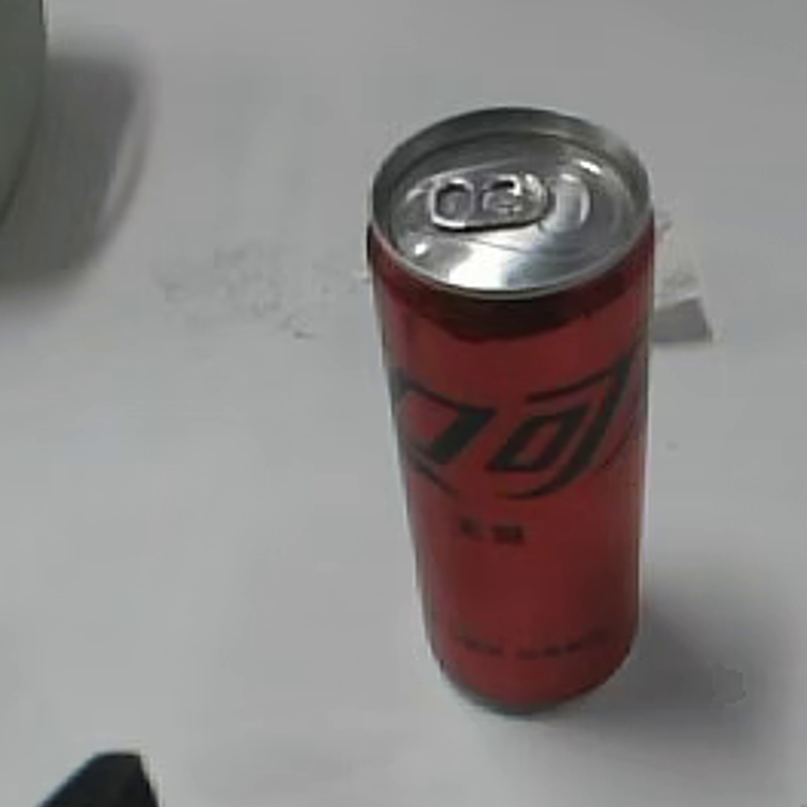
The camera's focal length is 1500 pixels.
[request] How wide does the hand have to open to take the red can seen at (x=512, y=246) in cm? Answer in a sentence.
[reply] It's about 5.2 cm across.
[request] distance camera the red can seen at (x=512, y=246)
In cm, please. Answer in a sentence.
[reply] I'd say 27.6 cm.
